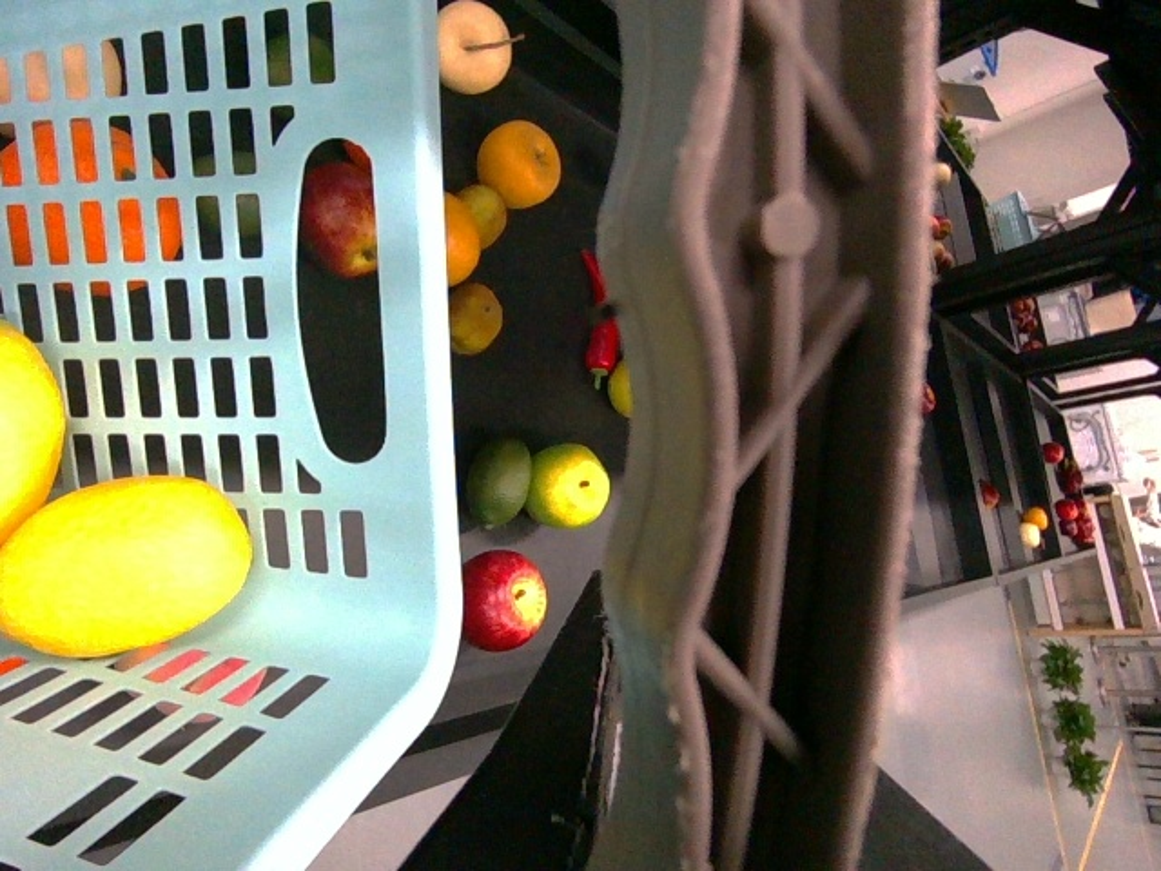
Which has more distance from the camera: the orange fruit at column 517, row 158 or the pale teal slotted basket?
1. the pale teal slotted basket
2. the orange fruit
2
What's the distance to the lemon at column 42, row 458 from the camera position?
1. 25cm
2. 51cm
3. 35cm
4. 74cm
1
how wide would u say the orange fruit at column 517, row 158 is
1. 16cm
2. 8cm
2
